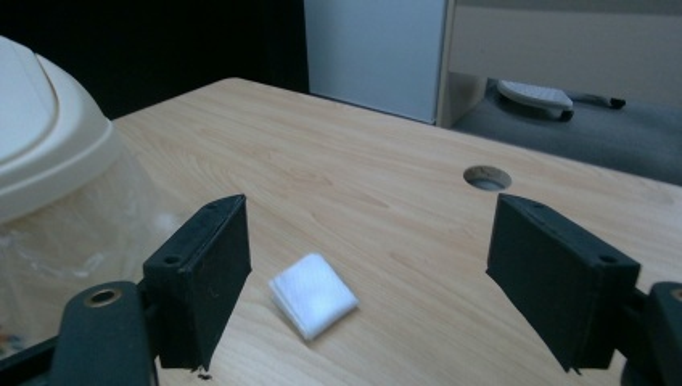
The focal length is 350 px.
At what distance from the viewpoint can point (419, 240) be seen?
1.016 ft

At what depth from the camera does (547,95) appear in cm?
178.7

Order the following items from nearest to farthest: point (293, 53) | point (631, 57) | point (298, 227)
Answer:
1. point (298, 227)
2. point (631, 57)
3. point (293, 53)

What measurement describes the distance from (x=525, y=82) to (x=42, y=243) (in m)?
1.52

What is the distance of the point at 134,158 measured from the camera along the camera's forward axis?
0.795 ft

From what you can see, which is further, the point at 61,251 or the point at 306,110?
the point at 306,110

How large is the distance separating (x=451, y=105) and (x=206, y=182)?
1.50 m

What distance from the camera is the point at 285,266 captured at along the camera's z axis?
294mm

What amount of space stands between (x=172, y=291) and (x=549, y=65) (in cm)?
150.8

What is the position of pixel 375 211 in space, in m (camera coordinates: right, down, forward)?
(0.035, 0.019, 0.345)

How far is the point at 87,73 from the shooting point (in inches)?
43.04

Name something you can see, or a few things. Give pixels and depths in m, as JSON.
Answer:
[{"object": "bin", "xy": [55, 176], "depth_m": 0.173}]

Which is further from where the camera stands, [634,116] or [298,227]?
[634,116]

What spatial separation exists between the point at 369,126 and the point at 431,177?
14.9 centimetres

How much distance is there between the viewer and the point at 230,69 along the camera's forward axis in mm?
1526

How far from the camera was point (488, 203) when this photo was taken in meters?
0.35

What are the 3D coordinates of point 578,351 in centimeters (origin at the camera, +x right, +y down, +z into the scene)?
(4.7, 3.1, 6.8)

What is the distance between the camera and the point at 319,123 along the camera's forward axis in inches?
20.29
